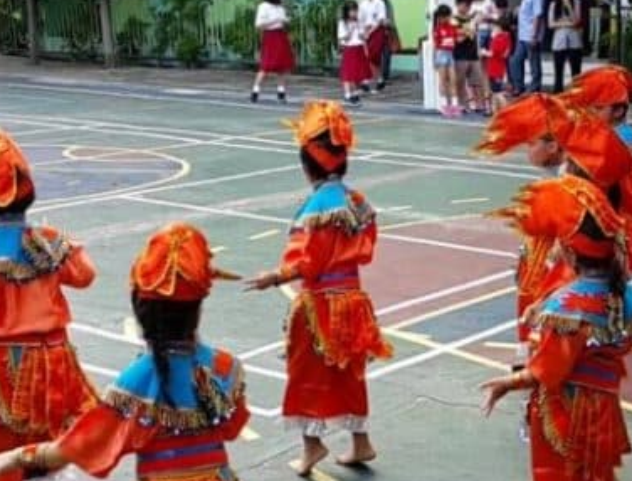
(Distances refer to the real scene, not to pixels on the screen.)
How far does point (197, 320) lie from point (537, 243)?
120 inches

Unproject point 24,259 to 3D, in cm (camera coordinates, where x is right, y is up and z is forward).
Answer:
(-120, -8, 596)

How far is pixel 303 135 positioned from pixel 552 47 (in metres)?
13.4

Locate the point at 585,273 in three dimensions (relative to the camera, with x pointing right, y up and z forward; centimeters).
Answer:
(101, -12, 527)

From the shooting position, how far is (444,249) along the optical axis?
37.6ft

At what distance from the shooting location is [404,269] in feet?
35.5

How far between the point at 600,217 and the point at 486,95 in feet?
49.1

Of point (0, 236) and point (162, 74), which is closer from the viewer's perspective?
point (0, 236)

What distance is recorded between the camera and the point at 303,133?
6.71 metres

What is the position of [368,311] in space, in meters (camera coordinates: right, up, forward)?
(0.25, -0.34, 6.74)

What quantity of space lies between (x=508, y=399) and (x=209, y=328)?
7.64 feet

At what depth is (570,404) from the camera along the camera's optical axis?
5252mm

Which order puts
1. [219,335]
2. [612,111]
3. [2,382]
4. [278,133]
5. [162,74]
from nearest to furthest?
[2,382]
[612,111]
[219,335]
[278,133]
[162,74]

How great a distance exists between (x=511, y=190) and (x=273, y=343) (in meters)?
5.48

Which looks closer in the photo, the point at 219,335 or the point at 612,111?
the point at 612,111

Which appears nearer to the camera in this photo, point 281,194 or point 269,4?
point 281,194

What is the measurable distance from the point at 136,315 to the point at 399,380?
374 centimetres

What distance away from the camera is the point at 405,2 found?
24444mm

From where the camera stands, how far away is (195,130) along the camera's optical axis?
19.1 m

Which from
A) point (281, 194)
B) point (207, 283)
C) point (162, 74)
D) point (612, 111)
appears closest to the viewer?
point (207, 283)

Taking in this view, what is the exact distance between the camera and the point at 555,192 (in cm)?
514

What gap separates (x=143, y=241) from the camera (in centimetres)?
1208

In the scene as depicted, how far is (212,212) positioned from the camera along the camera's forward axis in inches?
523
